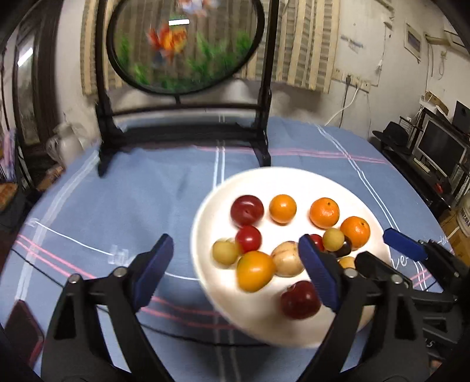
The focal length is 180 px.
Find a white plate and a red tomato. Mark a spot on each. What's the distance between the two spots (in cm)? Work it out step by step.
White plate: pixel (255, 313), depth ~ 13.9 cm
Red tomato: pixel (248, 236), depth ~ 18.4 cm
Offset in the image plane ~ 6.8 cm
Depth offset = 18.4 - 13.9 = 4.5 cm
Total distance = sqrt(offset in the image plane**2 + depth offset**2) = sqrt(6.8**2 + 4.5**2) = 8.2 cm
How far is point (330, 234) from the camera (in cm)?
17.1
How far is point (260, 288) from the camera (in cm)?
15.2
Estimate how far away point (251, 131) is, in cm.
36.5
